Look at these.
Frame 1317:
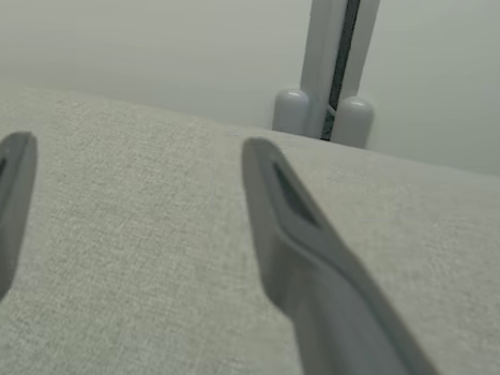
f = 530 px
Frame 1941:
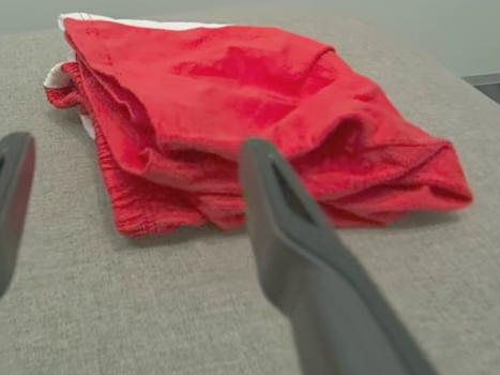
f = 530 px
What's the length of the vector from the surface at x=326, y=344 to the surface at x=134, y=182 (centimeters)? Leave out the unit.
13.6

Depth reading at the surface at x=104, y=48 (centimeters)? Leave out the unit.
24.1

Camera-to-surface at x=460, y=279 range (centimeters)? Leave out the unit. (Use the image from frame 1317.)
26.4

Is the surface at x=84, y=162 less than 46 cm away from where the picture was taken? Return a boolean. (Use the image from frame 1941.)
True

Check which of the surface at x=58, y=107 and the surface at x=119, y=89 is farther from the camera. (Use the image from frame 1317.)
surface at x=119, y=89

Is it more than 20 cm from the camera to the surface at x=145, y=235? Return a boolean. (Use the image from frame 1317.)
True

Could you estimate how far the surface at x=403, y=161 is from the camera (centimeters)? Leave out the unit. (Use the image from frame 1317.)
37.0

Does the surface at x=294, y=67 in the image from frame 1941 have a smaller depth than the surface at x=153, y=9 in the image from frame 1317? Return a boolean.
True

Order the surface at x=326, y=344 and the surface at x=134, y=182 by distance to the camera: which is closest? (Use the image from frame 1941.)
surface at x=326, y=344

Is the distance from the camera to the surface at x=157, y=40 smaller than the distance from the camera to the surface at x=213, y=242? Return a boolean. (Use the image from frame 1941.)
False

